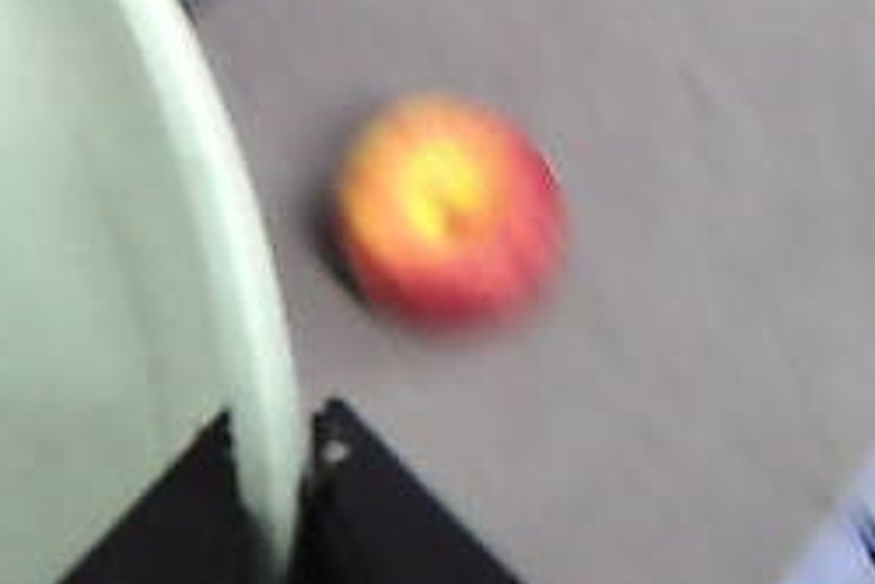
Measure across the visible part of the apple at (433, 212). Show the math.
Real size: about 7.3 cm
Edge pixels: (337, 228), (558, 192)
Size in pixels = sqrt((558 - 337)^2 + (228 - 192)^2) = 224 px
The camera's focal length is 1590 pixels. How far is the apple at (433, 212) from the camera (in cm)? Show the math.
Distance = focal length * real size / size in pixels = 1590 * 7.3 / 224 = 51.8 cm
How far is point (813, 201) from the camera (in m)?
0.58
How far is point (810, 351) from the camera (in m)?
0.55
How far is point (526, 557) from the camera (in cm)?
51.5
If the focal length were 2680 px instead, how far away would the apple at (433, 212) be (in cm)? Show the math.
Distance = focal length * real size / size in pixels = 2680 * 7.3 / 224 = 87.3 cm
